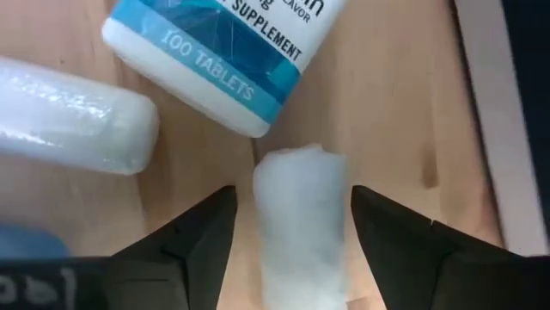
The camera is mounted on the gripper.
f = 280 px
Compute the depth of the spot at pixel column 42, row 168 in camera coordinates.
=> 9.4 centimeters.
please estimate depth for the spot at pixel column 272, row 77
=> 7.6 centimeters.
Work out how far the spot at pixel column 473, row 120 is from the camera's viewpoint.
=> 13.9 centimeters.
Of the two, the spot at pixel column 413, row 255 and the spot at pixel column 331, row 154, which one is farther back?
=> The spot at pixel column 331, row 154.
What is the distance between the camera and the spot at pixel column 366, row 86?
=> 12.2 centimeters.
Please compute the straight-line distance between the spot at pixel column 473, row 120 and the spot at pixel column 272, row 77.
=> 11.9 centimeters.
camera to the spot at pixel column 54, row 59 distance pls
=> 9.2 centimeters.
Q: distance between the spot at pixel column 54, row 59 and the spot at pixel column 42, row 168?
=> 3.7 centimeters.
